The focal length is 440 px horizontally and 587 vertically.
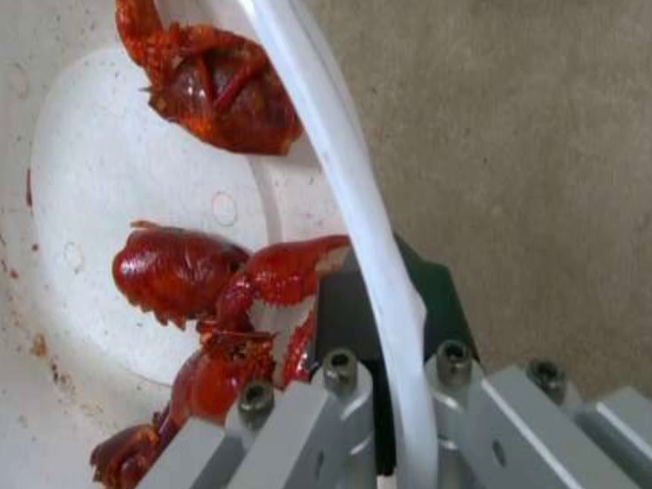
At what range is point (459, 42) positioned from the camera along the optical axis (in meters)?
0.690

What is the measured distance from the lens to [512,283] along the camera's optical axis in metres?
0.720

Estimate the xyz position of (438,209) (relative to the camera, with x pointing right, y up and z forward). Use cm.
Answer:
(19.8, 4.6, 75.7)

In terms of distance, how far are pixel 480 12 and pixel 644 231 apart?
0.344 m

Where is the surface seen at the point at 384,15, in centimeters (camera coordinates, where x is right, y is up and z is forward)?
(10.1, 29.6, 73.6)

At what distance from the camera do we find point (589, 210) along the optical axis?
646 millimetres

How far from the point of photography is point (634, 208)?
615 millimetres

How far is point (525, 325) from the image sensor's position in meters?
0.719

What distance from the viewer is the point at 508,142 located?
68.5 centimetres

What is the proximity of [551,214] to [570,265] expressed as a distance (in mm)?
65

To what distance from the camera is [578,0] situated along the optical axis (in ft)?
1.988

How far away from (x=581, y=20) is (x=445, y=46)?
19.7 centimetres

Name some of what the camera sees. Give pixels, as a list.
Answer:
- white container (91, 168)

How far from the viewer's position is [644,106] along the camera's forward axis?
590mm

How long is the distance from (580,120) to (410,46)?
0.277 meters
